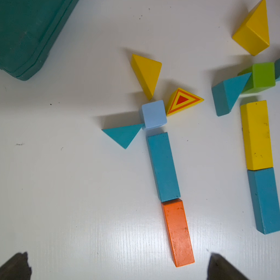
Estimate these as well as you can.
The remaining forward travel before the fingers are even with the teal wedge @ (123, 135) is 16.8 cm.
